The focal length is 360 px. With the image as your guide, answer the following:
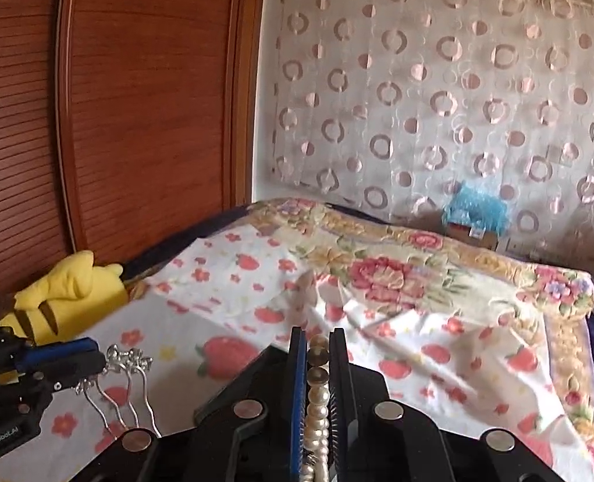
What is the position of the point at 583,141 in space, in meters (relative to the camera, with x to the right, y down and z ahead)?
(1.523, -0.553, 1.410)

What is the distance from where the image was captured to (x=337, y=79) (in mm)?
2000

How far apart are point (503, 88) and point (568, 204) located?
0.740 m

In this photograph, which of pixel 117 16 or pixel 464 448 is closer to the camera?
pixel 464 448

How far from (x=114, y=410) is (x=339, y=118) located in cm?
204.4

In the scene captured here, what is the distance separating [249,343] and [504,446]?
425 mm

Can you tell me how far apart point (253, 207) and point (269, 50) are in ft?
4.239

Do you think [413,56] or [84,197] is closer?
[84,197]

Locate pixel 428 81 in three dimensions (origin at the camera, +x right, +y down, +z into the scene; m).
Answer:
(0.719, -0.896, 1.762)

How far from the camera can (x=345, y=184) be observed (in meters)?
2.234

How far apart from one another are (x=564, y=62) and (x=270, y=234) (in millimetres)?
1768

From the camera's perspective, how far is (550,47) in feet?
4.401

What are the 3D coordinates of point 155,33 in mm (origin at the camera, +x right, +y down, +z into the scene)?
(-441, -633, 900)

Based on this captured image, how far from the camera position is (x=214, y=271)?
3.334ft

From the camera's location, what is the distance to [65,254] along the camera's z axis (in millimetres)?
883

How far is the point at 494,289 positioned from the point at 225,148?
3.741 feet

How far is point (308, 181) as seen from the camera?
2350 mm

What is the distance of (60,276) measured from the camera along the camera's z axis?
61.4 centimetres

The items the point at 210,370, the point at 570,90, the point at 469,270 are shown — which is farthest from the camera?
the point at 570,90

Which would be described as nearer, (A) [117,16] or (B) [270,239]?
(A) [117,16]

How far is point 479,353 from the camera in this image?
0.773 m

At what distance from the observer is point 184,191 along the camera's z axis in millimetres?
1242

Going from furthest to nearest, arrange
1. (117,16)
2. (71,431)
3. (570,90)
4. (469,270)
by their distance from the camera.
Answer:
(570,90), (469,270), (117,16), (71,431)
